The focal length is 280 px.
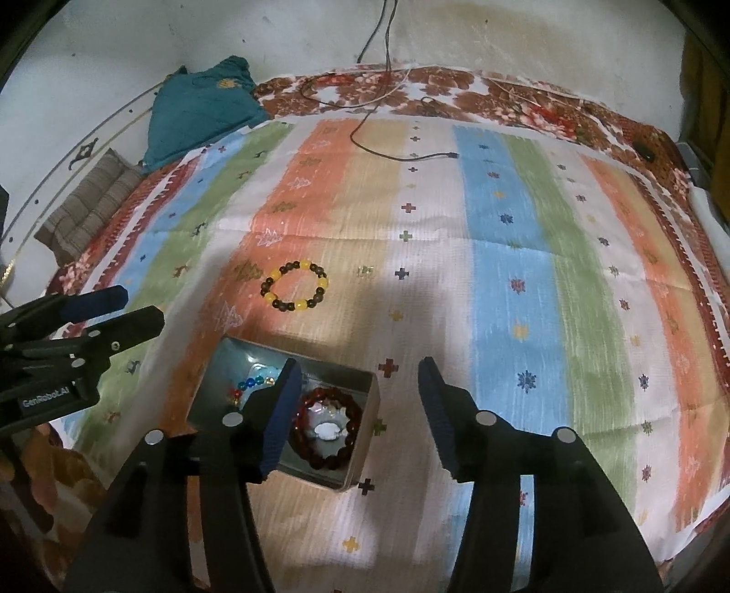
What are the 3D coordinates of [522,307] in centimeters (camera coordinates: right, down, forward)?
(17.9, 1.0, 28.2)

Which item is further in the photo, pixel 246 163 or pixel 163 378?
pixel 246 163

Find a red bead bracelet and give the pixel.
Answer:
[329,431]

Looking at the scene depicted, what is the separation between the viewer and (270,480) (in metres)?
0.205

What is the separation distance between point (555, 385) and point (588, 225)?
0.301 m

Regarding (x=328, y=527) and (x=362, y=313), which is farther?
(x=362, y=313)

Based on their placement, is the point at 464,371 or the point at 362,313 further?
the point at 362,313

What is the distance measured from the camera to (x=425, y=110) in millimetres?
594

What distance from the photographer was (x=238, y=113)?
24.87 inches

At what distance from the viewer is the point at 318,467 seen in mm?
210

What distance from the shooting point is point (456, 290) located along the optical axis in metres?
0.302

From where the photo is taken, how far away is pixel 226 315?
304 millimetres

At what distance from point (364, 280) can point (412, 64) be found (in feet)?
2.787

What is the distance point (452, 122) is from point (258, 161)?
455mm

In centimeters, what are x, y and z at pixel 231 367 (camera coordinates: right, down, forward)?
(-12.4, 6.4, 23.5)

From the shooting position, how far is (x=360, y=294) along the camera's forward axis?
0.314m

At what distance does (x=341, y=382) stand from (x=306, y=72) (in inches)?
41.69

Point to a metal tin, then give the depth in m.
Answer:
[365,438], 0.199 m

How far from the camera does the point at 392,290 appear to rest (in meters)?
0.313
